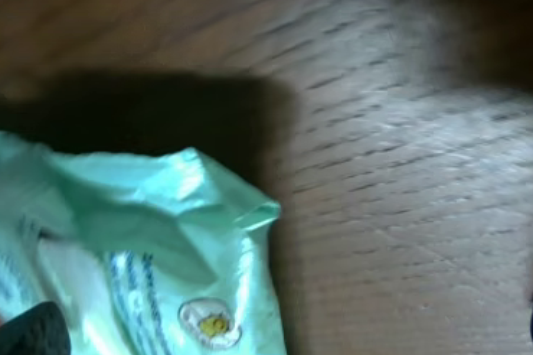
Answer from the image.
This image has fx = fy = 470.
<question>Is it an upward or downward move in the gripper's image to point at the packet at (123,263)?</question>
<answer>up</answer>
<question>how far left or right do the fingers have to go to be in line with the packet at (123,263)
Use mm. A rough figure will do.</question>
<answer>left by 33 millimetres</answer>
